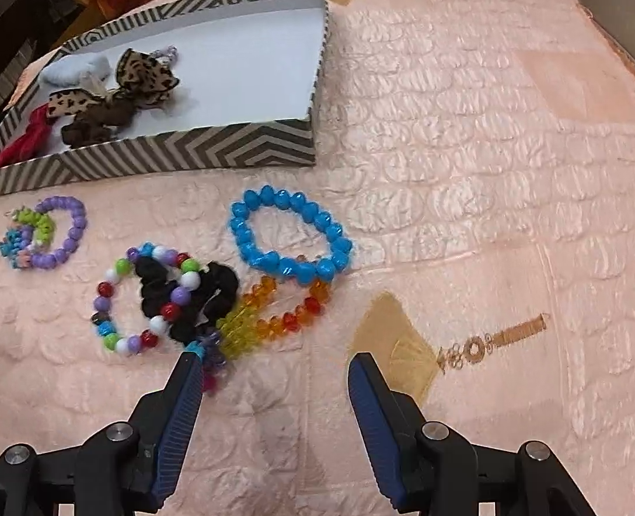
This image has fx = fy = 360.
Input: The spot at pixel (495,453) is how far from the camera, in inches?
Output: 2.9 inches
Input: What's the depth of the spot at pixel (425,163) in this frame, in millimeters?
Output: 203 millimeters
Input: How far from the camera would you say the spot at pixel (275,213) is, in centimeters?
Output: 19.5 centimeters
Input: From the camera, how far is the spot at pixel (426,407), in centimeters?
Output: 14.4 centimeters
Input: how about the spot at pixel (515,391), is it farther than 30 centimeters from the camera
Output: No
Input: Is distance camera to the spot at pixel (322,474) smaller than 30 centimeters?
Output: Yes
